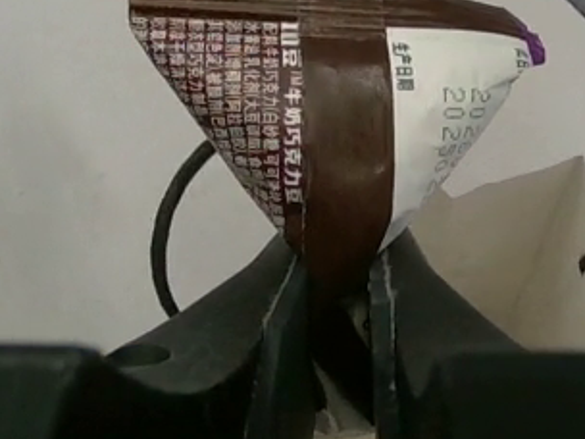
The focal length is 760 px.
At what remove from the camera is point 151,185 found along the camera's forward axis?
51.2 cm

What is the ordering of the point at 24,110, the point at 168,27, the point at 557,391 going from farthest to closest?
the point at 24,110, the point at 168,27, the point at 557,391

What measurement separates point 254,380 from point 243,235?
41.6cm

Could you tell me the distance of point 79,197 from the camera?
515mm

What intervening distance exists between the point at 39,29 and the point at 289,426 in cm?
54.5

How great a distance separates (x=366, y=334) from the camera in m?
0.12

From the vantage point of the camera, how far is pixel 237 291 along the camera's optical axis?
0.10 metres

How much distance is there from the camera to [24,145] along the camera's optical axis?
53.7 cm

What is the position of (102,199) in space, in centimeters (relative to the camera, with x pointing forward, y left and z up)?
(51.2, 12.3, 1.4)

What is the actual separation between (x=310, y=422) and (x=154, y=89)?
45.1 centimetres

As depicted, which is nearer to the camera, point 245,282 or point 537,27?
point 245,282

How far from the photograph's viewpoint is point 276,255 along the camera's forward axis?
0.11 meters

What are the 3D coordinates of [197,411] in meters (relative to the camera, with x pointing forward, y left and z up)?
(0.051, 0.006, -0.012)

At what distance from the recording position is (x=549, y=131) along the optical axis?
1.618ft

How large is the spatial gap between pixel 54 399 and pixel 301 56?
6.9cm

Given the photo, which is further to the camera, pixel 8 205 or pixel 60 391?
pixel 8 205

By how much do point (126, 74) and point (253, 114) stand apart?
18.73 inches

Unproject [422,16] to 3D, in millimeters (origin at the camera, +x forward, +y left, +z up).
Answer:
(103, -18, 29)

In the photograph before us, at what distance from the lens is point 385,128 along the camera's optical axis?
3.97 inches

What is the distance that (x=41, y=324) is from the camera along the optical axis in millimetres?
482

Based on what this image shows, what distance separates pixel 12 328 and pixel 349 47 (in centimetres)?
43.0

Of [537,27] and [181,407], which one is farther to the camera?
[537,27]

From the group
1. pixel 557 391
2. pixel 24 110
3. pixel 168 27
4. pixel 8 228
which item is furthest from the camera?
pixel 24 110
